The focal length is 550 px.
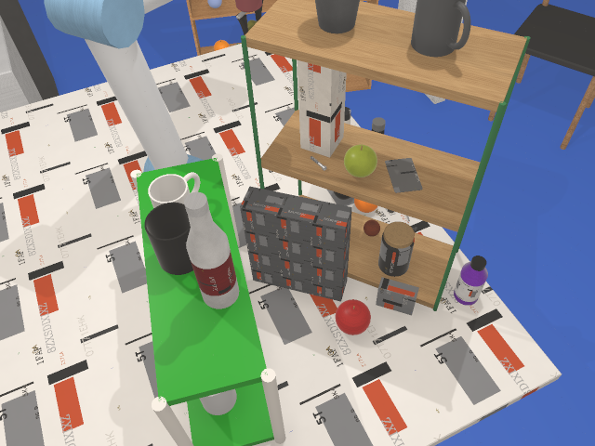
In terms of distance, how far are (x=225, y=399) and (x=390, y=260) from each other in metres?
0.449

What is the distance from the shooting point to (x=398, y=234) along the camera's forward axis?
115.1 cm

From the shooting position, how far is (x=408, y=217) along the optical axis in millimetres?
1341

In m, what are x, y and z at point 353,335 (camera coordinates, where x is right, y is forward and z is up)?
(0.120, 1.162, -0.241)

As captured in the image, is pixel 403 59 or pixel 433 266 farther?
pixel 433 266

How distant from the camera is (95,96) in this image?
5.571 ft

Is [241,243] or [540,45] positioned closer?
[241,243]

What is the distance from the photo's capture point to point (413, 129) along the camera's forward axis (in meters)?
2.803

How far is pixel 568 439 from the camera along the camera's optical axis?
5.991 feet

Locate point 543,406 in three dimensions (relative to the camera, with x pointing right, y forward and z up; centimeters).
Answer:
(86.1, 189.7, -64.3)

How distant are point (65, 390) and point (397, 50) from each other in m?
0.909

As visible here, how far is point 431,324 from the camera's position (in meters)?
1.171

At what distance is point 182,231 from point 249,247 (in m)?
0.229

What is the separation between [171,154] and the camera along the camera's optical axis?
1213mm

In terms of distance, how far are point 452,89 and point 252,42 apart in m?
0.322

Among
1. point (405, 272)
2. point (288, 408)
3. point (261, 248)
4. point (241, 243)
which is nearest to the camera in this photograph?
point (288, 408)

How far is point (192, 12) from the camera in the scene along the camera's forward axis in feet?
8.410
